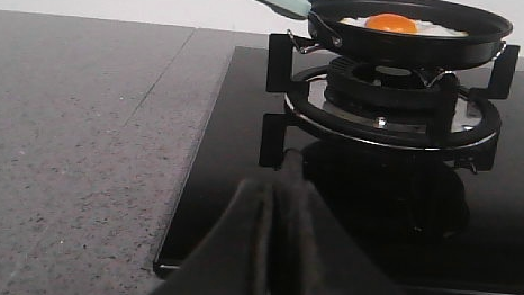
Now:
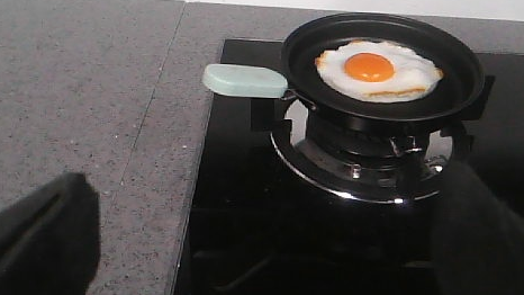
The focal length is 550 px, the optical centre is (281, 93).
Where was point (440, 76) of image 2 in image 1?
[465, 34]
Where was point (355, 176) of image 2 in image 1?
[382, 126]
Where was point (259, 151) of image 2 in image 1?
[274, 114]
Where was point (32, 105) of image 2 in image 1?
[32, 76]
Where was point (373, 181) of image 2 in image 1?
[402, 129]
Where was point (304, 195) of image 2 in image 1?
[326, 143]
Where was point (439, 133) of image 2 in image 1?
[465, 106]
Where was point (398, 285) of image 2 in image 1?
[442, 207]
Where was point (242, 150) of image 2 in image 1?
[256, 112]
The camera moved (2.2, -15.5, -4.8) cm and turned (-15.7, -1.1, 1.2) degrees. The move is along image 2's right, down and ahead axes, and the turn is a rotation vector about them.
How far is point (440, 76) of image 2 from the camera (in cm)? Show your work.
In image 1: (465, 34)
Lens distortion: small
Corrected for the turn = (465, 34) rotated by (15.7, 1.1, -1.2) degrees = (488, -133)
Disparity in y = -133 − 76 = -209 px
Pixels from centre = -133 − 93 = -226 px
Depth = (focal length × move down − pixels from centre × move ahead) ÷ disparity = (550 × (-15.5) − (-226) × (-4.8)) ÷ (-209) = (-8525 − 1084.8) ÷ (-209) = -9609.8 ÷ (-209) = 46.0 cm
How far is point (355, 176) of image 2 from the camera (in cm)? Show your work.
In image 1: (382, 126)
Lens distortion: small
Corrected for the turn = (382, 126) rotated by (15.7, 1.1, -1.2) degrees = (394, -29)
Disparity in y = -29 − 176 = -205 px
Pixels from centre = -29 − 93 = -122 px
Depth = (focal length × move down − pixels from centre × move ahead) ÷ disparity = (550 × (-15.5) − (-122) × (-4.8)) ÷ (-205) = (-8525 − 585.6) ÷ (-205) = -9110.6 ÷ (-205) = 44.4 cm
